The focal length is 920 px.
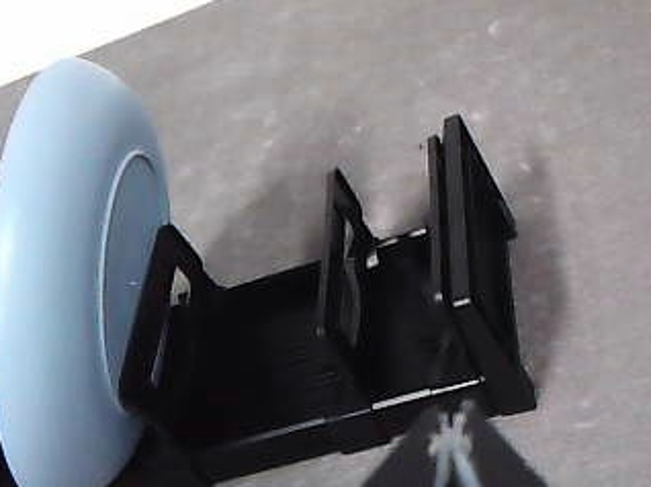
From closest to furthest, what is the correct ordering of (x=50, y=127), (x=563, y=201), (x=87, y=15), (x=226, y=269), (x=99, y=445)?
(x=50, y=127) → (x=99, y=445) → (x=563, y=201) → (x=226, y=269) → (x=87, y=15)

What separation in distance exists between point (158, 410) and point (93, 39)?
20.43 inches

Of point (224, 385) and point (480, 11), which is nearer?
point (224, 385)

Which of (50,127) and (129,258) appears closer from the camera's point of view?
(50,127)

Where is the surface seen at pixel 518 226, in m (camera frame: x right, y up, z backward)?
(0.100, 0.009, -0.471)

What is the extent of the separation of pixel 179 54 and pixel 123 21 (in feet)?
0.32

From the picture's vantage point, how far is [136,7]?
32.87 inches

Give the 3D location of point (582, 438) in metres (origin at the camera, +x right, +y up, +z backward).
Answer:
(0.106, -0.081, -0.372)

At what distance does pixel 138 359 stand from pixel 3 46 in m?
0.54

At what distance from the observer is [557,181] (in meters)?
0.48

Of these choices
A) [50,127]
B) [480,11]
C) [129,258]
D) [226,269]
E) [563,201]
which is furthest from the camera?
[480,11]

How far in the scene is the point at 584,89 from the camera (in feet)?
1.69

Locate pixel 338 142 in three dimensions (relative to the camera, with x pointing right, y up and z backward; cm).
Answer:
(0.9, 6.5, -59.6)

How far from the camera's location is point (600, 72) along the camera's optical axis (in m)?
0.52

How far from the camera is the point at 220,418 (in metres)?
0.46

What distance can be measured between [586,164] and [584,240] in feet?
0.18

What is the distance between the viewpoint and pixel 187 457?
0.44m

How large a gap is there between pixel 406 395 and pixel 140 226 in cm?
14.7

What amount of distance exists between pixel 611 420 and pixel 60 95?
25.5 centimetres

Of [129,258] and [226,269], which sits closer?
[129,258]

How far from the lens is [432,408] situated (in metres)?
0.41

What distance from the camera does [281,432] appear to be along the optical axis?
42.5 cm

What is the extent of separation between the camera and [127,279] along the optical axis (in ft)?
1.40
